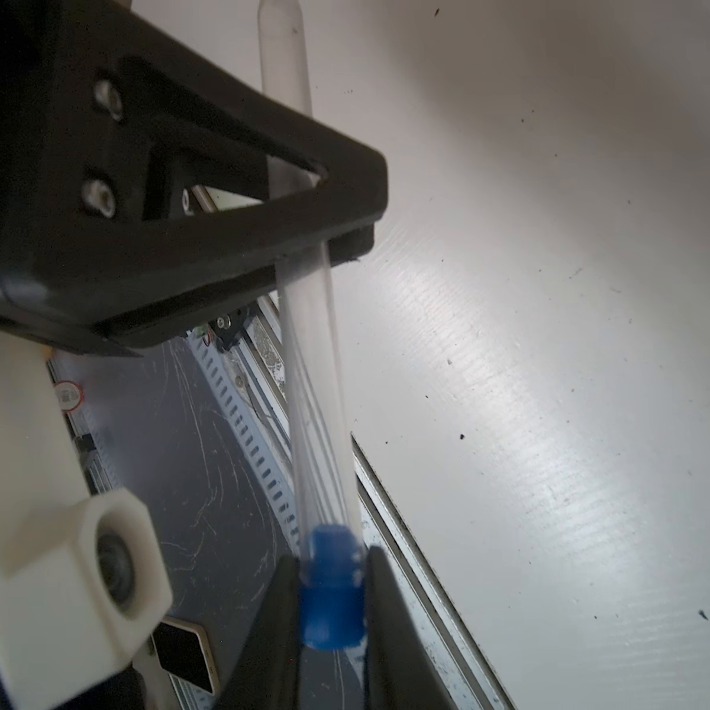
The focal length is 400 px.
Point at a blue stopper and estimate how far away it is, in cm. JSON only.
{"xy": [331, 604], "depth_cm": 8.1}
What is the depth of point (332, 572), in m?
0.083
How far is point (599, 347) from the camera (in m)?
0.191
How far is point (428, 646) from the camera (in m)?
0.288
